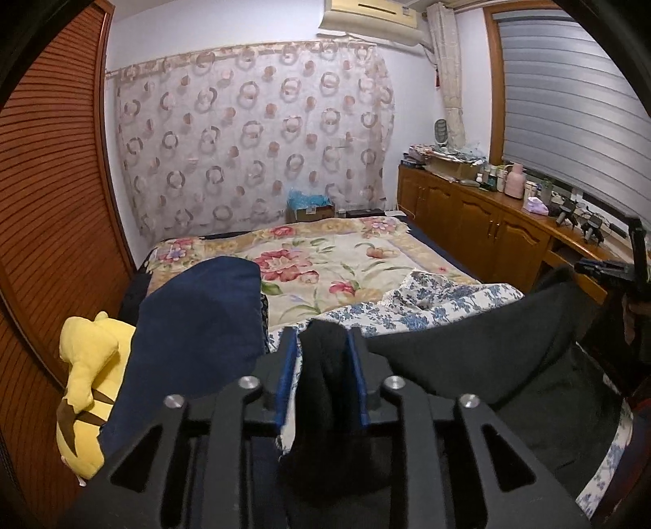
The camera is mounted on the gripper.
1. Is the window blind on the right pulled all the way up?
No, it's lowered.
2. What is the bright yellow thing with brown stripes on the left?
A plush toy.
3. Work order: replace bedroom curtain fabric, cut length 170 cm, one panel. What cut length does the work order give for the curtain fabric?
The cut length is 170 cm.
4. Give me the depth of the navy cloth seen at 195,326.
0.22 metres
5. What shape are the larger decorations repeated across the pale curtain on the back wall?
They are shaped like rings.
